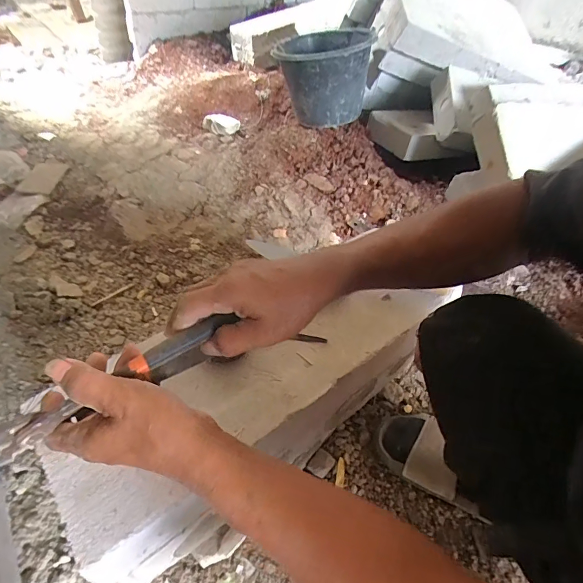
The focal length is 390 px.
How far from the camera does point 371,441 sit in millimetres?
647

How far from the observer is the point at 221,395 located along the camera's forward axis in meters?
0.452

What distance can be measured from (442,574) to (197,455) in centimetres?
18.0

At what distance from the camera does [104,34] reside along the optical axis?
73.12 inches

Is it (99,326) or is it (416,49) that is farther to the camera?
(416,49)

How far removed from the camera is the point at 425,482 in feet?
1.931

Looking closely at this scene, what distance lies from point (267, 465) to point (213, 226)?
808mm

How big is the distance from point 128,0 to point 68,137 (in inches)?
32.09

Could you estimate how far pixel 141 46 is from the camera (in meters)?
1.807

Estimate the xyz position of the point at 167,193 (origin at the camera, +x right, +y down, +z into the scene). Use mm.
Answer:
(-348, -277, 1089)

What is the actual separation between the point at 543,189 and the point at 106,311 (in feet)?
2.568

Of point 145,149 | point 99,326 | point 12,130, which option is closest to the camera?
point 99,326

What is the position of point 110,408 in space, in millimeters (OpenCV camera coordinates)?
(-121, 78, 258)

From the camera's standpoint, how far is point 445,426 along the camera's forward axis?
37.9cm

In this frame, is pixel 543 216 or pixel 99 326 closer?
pixel 543 216

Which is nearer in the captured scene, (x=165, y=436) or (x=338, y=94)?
(x=165, y=436)

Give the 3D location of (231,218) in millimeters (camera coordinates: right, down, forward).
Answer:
(-159, -193, 1026)

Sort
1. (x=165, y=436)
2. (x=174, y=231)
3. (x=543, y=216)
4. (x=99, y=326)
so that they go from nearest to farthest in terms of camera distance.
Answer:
(x=165, y=436)
(x=543, y=216)
(x=99, y=326)
(x=174, y=231)

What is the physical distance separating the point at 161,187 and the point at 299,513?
1025mm

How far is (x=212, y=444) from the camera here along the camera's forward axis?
26.4 centimetres

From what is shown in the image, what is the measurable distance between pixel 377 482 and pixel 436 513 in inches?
3.75

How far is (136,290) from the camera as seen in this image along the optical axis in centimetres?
85.4

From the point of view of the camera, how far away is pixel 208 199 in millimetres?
1069
